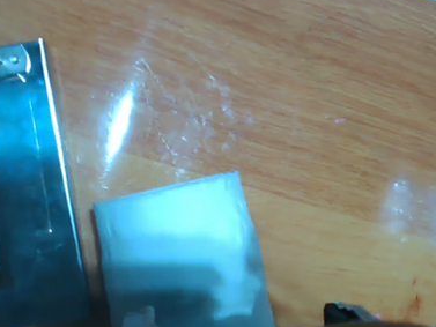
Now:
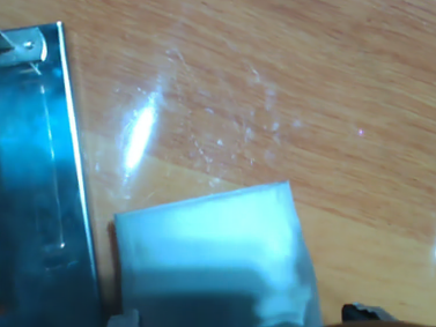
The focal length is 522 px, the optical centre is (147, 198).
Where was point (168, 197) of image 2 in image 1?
[140, 186]
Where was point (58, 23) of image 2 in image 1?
[39, 40]
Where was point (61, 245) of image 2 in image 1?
[49, 231]
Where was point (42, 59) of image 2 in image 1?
[27, 71]
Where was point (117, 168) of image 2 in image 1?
[95, 163]
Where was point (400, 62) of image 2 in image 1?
[337, 65]
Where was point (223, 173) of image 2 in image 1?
[187, 165]
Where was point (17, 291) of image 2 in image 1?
[13, 271]
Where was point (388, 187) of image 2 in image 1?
[328, 173]
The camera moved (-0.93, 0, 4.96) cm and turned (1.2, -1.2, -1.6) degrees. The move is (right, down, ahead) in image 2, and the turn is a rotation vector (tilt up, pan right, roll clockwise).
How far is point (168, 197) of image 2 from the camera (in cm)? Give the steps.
Match in image 1: (140, 186)
Lens distortion: small
Without the rotation = (140, 186) rotated by (-1.2, 1.2, 1.6) degrees = (151, 197)
Shift in x = 151 - 168 = -17 px
Pixels from centre = 151 - 147 = 4 px
Depth = (focal length * move right - pixels from centre * move ahead) / shift = (522 * (-0.93) - 4 * 4.96) / (-17) = (-485.46 - 19.84) / (-17) = -505.3 / (-17) = 29.7 cm
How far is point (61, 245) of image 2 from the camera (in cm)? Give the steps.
Match in image 1: (49, 231)
Lens distortion: small
Without the rotation = (49, 231) rotated by (-1.2, 1.2, 1.6) degrees = (59, 239)
Shift in y = 239 - 245 = -6 px, too small to triangulate
Estimated depth ≈ 29.3 cm
